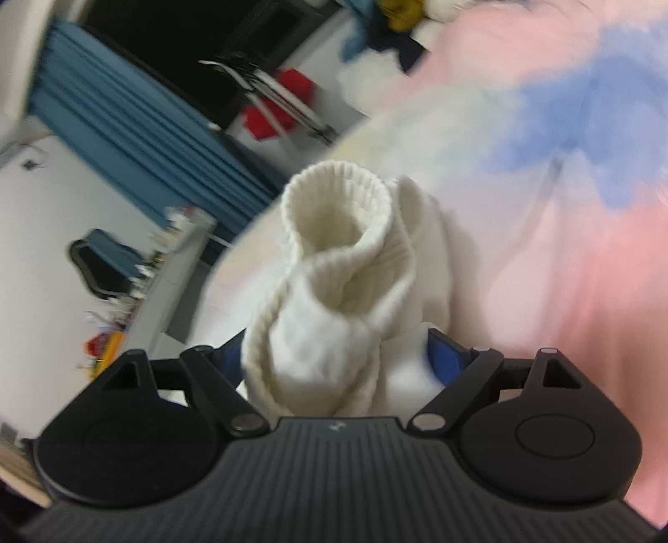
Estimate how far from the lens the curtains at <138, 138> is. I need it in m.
around 1.61m

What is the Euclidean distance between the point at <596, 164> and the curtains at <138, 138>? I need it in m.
around 2.22m

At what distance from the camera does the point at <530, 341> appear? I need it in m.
around 0.17m

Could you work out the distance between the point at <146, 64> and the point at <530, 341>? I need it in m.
around 2.23m

